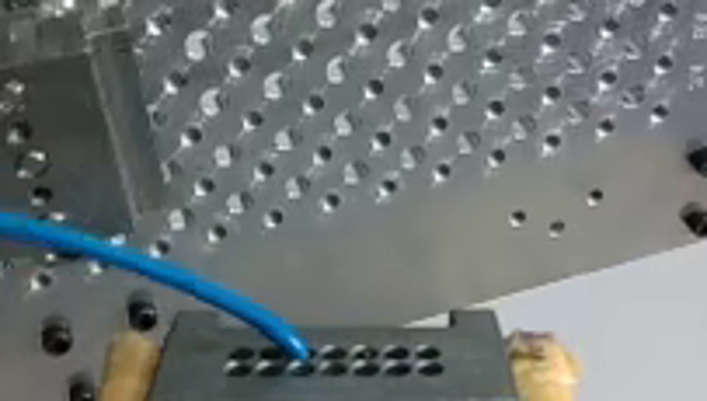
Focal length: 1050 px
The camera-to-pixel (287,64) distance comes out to 330 millimetres.
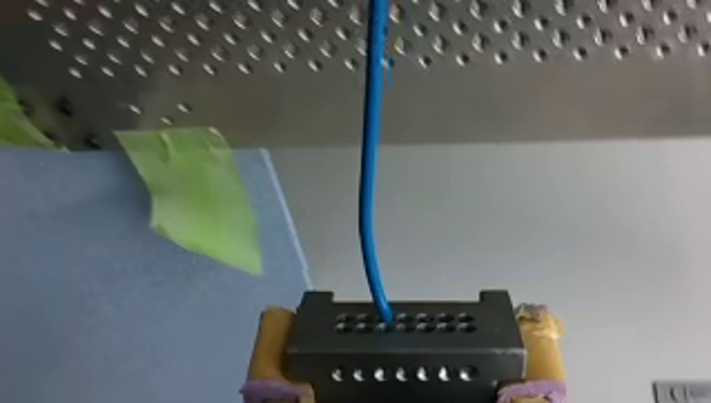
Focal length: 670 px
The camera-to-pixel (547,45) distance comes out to 341 millimetres.
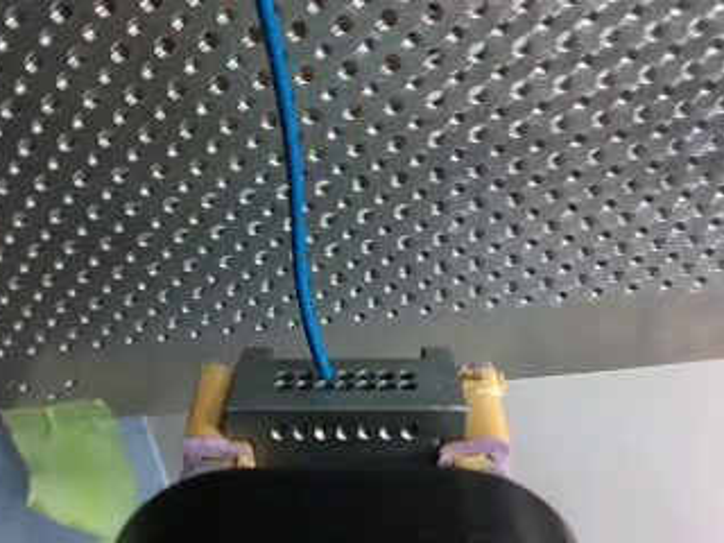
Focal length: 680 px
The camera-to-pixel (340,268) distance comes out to 385 millimetres.
